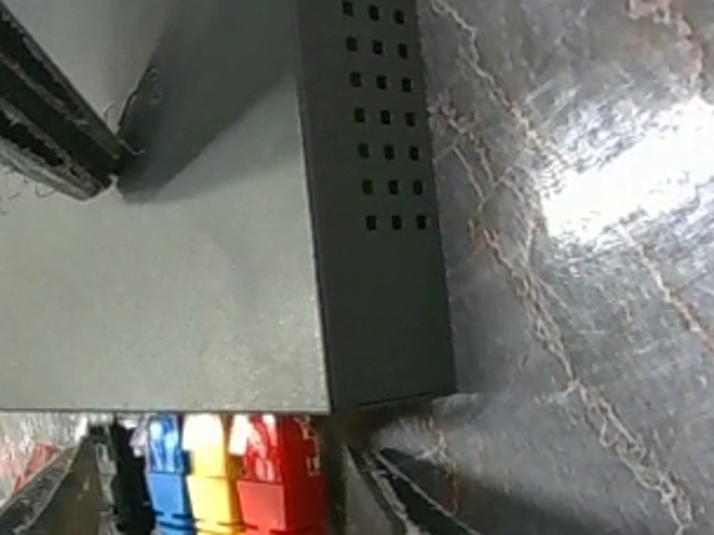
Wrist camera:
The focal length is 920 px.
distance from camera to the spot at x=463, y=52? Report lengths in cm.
~13.6 cm
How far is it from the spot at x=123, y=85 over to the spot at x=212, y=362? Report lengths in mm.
~51 mm
